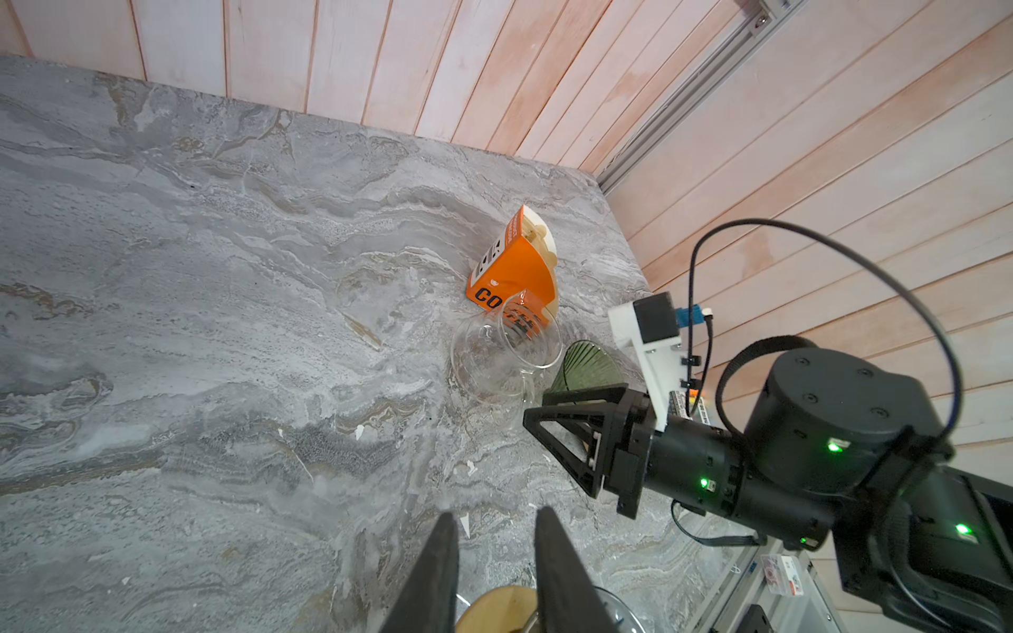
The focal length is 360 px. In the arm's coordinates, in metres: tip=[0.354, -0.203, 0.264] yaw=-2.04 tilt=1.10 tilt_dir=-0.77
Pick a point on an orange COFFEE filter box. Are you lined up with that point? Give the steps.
Orange COFFEE filter box: pixel (518, 262)
Going straight down, the gripper lands at: (330, 554)
Gap right in the image ≈ 0.125 m
Gap up in the image ≈ 0.263 m
Image right, in the arm's axes = (cos(yaw), sin(yaw)) = (cos(-2.04), sin(-2.04)) = (-0.452, -0.892)
Image up, in the arm's axes = (-sin(yaw), cos(yaw)) = (0.892, -0.452)
Move = gap right · image right + gap up · image up = 0.125 · (-0.452, -0.892) + 0.263 · (0.892, -0.452) = (0.178, -0.230) m
New position = tip + move = (0.354, -0.203) + (0.178, -0.230) = (0.532, -0.433) m
Length of the move = √(0.178² + (-0.230)²) = 0.291 m
Lined up (within 0.02 m)? 0.291 ≥ 0.02, so no
